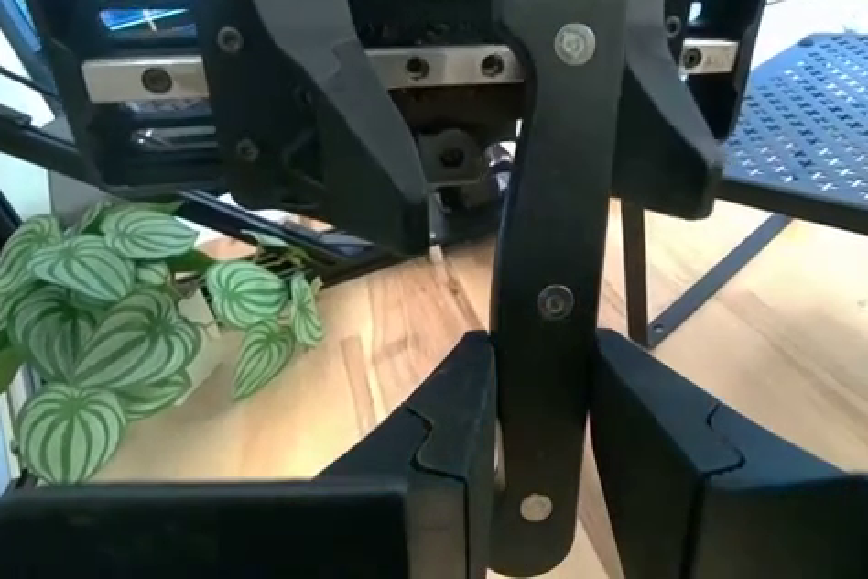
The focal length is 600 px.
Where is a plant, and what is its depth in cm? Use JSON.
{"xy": [90, 284], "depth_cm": 35.9}
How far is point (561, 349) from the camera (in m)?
0.098
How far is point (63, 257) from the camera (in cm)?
36.4
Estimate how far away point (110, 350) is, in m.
0.357
